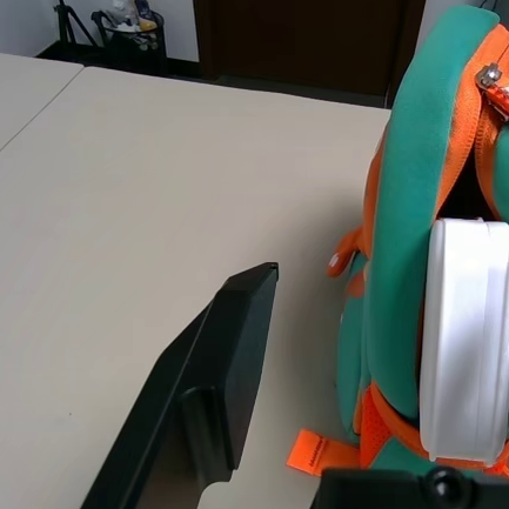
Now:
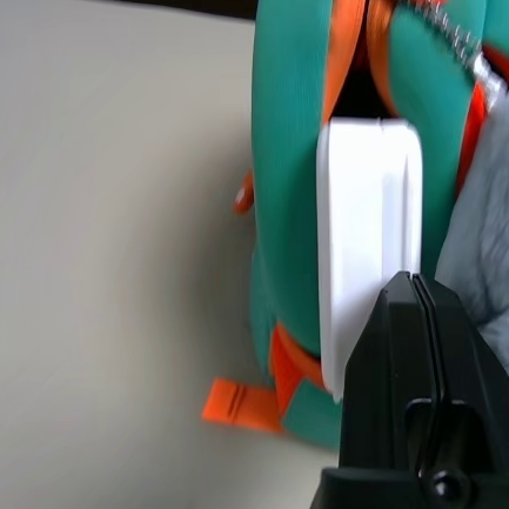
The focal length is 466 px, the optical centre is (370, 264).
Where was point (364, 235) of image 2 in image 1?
[469, 317]
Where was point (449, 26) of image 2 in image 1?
out of view
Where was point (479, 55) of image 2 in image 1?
out of view
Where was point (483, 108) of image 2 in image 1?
out of view
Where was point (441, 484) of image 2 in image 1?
on the gripper
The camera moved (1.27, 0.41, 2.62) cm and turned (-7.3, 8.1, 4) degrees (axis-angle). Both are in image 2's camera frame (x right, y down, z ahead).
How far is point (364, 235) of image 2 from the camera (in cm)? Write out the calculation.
In image 1: (469, 317)
Lens distortion: small
With the camera's turn undone = (469, 317) rotated by (7.3, -8.1, -4) degrees = (403, 252)
Parallax in x = 403 - 364 = 39 px
Pixels from centre = 403 - 370 = 33 px
Depth = (focal length * move right - pixels from centre * move ahead) / parallax = (466 * 1.27 - 33 * 2.62) / 39 = (591.82 - 86.46) / 39 = 505.36 / 39 = 13.0 cm
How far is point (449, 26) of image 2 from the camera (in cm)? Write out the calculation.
In image 1: out of view, so can't triangulate
Depth ~ 13.1 cm
